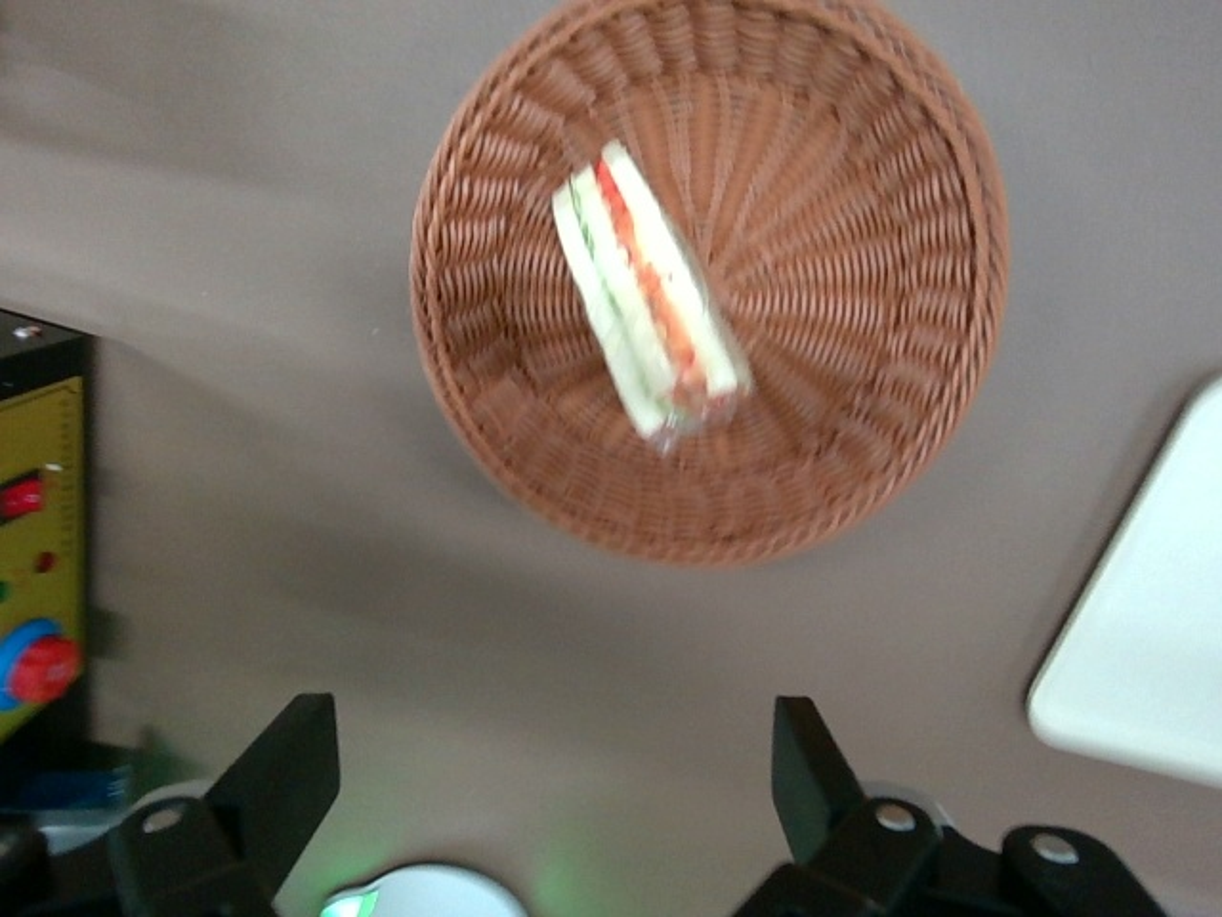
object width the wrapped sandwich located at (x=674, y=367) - 5.4 centimeters
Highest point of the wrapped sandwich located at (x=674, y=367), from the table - 13.3 centimeters
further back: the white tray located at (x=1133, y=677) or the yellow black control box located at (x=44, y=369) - The white tray
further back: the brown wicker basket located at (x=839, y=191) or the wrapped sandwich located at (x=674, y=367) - The brown wicker basket
